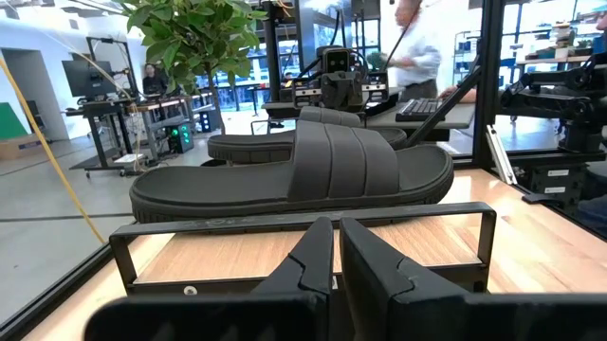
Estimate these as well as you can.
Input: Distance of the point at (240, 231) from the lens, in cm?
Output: Roughly 19.8 centimeters.
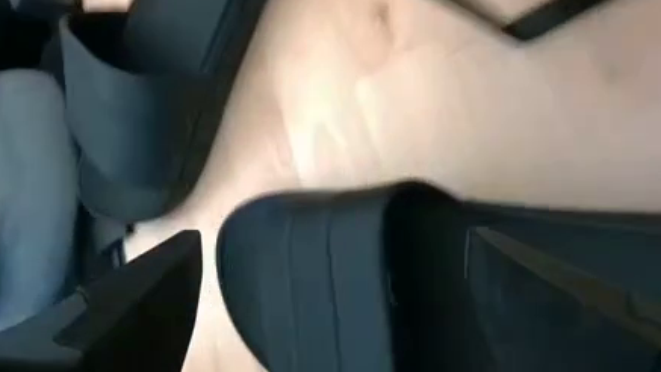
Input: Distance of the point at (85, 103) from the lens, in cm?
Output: Roughly 27.9 centimeters.
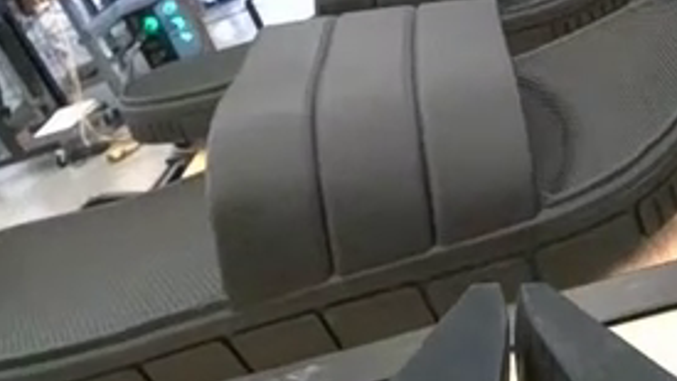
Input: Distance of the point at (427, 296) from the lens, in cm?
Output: Roughly 16.1 centimeters.
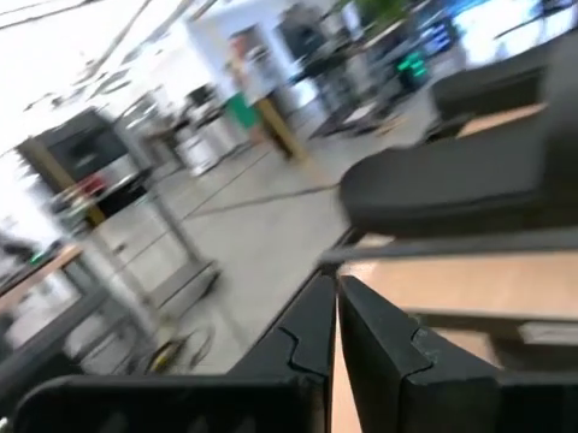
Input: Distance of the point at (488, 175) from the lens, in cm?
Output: Roughly 17.7 centimeters.
